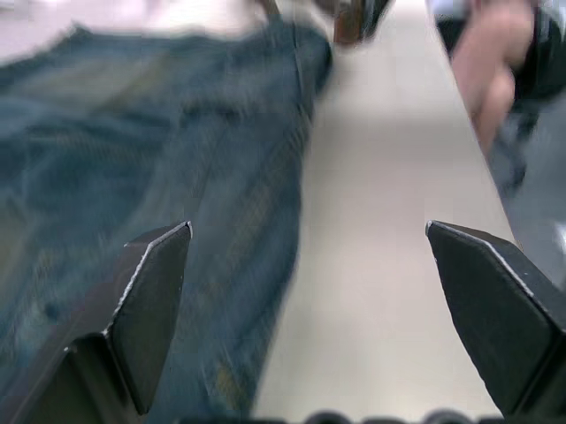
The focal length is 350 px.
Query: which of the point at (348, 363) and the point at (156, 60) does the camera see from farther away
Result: The point at (156, 60)
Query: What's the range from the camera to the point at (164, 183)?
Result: About 232 millimeters
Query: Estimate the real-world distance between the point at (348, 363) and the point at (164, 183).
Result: About 158 millimeters
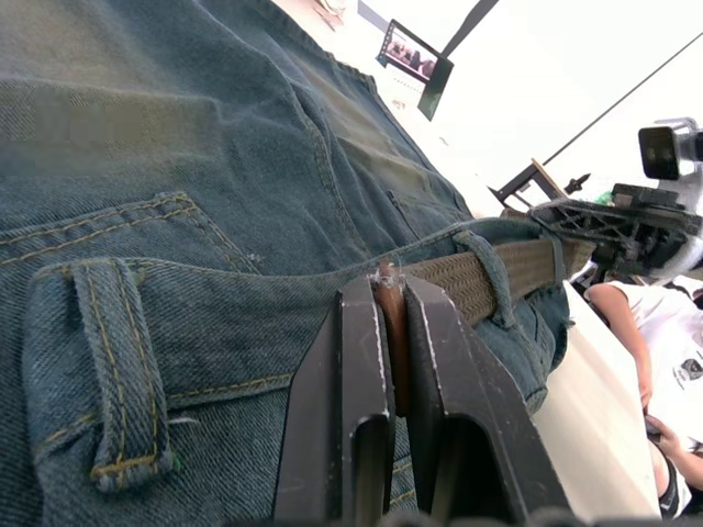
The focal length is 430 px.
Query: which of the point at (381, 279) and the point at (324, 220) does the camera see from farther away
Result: The point at (324, 220)
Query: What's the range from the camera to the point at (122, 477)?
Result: About 83 millimeters
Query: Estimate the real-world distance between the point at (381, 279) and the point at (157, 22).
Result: About 228 millimeters
